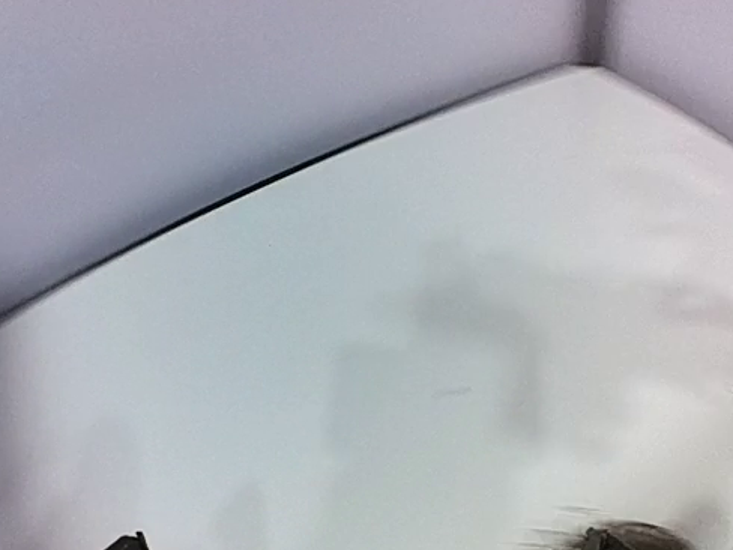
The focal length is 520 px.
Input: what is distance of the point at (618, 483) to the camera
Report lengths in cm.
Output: The camera is 30.3cm from the point at (618, 483).
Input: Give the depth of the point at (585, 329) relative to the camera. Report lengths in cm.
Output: About 39.3cm.
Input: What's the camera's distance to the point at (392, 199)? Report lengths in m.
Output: The depth is 0.541m.
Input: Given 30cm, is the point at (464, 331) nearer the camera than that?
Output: No
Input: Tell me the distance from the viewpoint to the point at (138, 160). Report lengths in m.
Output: 0.531m from the camera.
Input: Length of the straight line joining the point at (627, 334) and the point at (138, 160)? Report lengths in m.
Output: The distance is about 0.522m.
